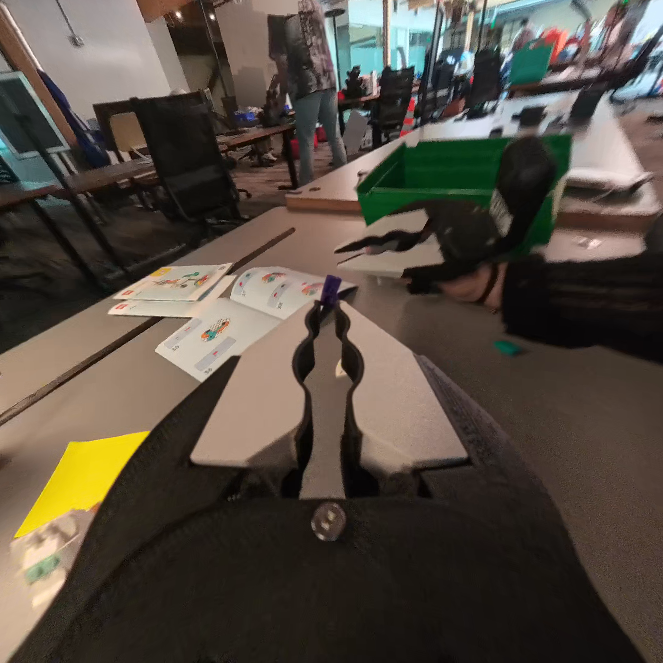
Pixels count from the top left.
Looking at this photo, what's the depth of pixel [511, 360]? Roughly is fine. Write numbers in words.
twenty-eight centimetres
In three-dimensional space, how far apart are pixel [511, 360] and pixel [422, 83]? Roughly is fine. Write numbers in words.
one hundred eighty-seven centimetres
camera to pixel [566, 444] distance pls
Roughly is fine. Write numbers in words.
twenty-one centimetres
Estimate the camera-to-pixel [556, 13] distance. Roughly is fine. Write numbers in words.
four hundred sixteen centimetres
